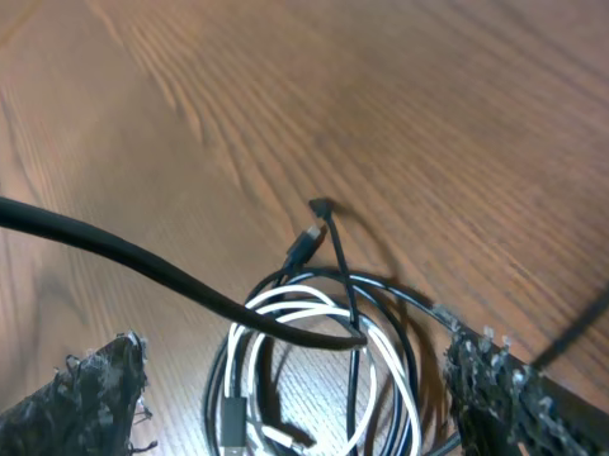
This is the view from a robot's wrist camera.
**How far is the point at (447, 324) from where the picture was taken (cm)? Just the number.**
23.7

**Give me the range from the camera to the point at (534, 90). (Unit: cm) Just the number.**
26.5

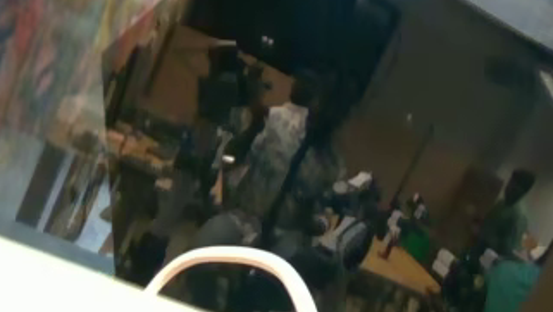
**How far is the point at (204, 62) from where the picture was taken (cm)? Just the number.**
65.2

**Give me the range from the camera to the point at (166, 85). (Unit: cm) Just the number.**
65.4

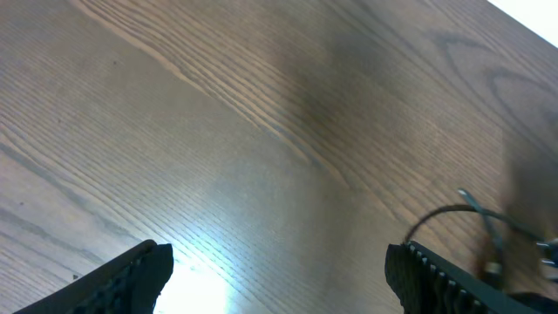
**How far is the point at (499, 133) from where the picture was taken (cm)? Just the number.**
39.4

**Give me the range from the camera to the point at (448, 113). (Unit: cm) Just the number.**
39.0

